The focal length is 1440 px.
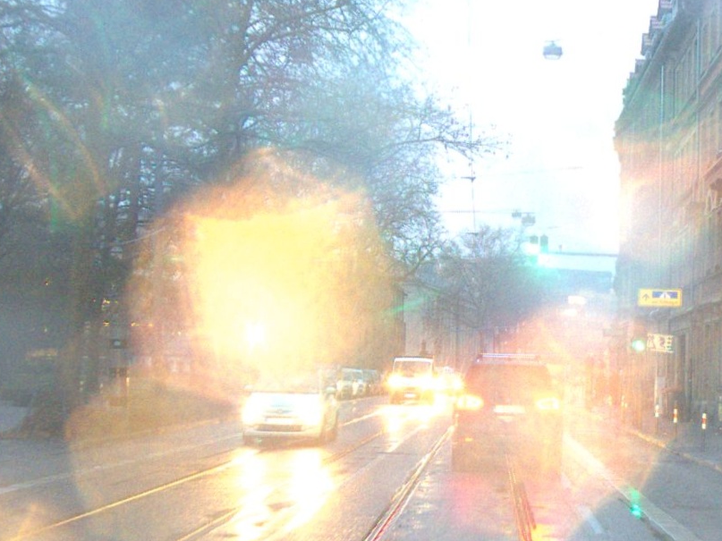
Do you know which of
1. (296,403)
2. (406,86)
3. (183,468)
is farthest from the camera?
(406,86)

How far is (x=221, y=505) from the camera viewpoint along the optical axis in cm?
1600

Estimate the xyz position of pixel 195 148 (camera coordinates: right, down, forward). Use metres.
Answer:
(-4.10, -2.90, 37.36)

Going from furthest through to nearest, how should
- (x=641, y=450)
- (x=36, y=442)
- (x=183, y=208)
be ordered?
(x=183, y=208)
(x=641, y=450)
(x=36, y=442)

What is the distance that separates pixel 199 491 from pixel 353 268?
3595 cm

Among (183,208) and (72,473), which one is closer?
(72,473)

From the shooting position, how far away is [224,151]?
41.8 metres

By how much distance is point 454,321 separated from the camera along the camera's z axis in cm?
2294

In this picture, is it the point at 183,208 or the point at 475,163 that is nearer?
the point at 475,163

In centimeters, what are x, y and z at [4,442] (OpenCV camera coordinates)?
(-642, 299, 2700)

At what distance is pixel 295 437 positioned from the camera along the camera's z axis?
2893cm

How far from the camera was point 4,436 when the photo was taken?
27.2 metres

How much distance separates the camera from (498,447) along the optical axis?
22.7 m

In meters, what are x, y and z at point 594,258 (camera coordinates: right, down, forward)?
(7.30, -0.37, 44.88)

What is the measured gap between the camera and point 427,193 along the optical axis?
65792 millimetres

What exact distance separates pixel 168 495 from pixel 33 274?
163ft

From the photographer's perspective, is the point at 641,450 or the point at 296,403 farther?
the point at 641,450

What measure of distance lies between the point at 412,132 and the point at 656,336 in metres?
12.1

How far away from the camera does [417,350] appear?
75.5 ft

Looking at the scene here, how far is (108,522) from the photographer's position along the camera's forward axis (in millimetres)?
14303

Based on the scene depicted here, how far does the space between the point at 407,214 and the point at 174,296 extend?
12196 mm

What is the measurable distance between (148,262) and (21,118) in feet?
156

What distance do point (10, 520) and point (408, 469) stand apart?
30.3 ft
